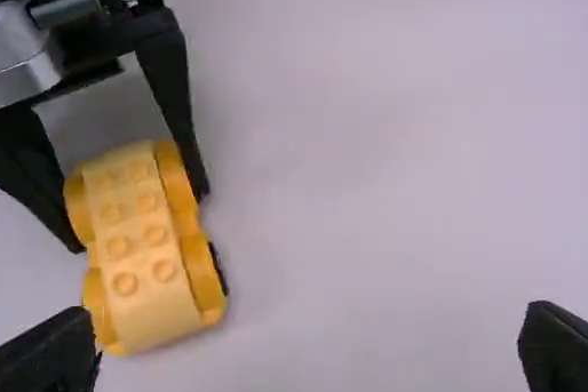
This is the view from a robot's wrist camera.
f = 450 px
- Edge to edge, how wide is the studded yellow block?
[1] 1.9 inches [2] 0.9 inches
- [1] 1.9 inches
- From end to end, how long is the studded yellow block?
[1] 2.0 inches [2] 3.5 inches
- [2] 3.5 inches
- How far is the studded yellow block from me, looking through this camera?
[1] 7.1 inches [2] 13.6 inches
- [1] 7.1 inches
